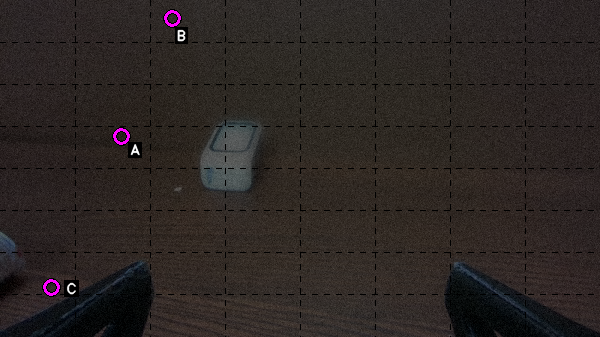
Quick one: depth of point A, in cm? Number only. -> 72.4
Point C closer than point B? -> yep
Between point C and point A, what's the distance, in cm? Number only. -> 46.8
